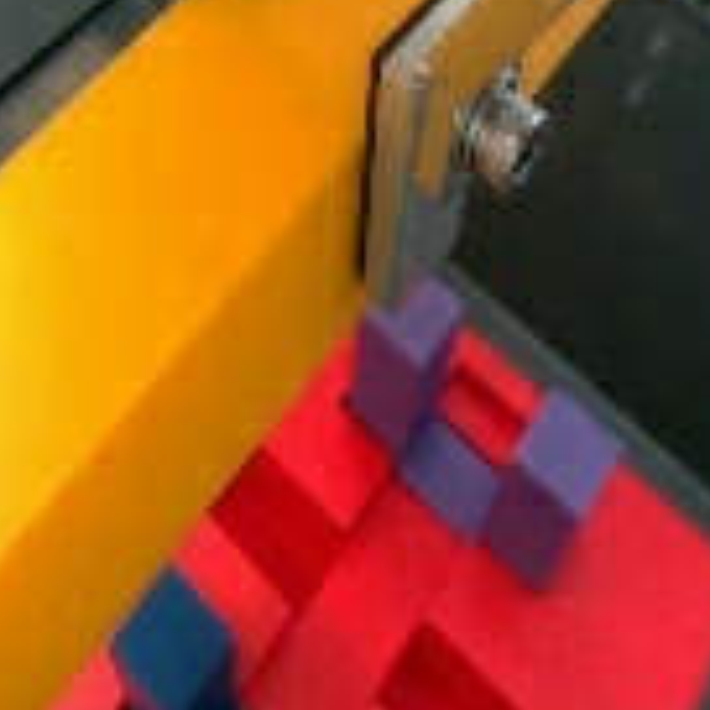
The estimated depth of point (550, 477) from the camera is 29.8 centimeters.
The estimated depth of point (686, 649) from the camera is 33.6 centimeters.
The estimated depth of point (415, 399) from the camera is 32.7 centimeters.
The estimated depth of the bar at (112, 300) from the camera is 10.0 centimeters.
The estimated depth of point (127, 665) from the camera is 25.3 centimeters.
The estimated depth of point (399, 529) from the camera is 35.5 centimeters.
